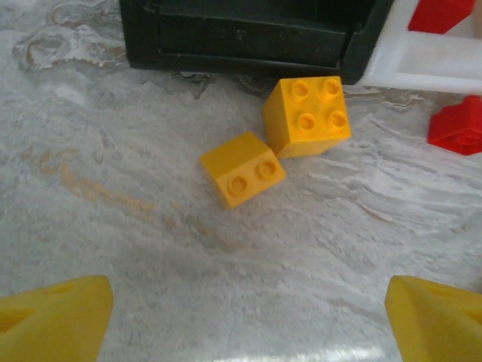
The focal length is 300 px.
Prompt: For the red brick at 460,124, the stationary target, which direction must the black bin at 241,34 be moved horizontally in the image?
(a) right
(b) left
Response: (a)

Prompt: Picture the gripper moving 6 centimetres forward the way it points: would its fingertips end up short of the black bin at 241,34?
(a) Yes
(b) No
Response: (a)

Prompt: Looking at the frame, which way is the black bin at 241,34 from the red brick at 460,124, up or down?
(a) up
(b) down
Response: (a)

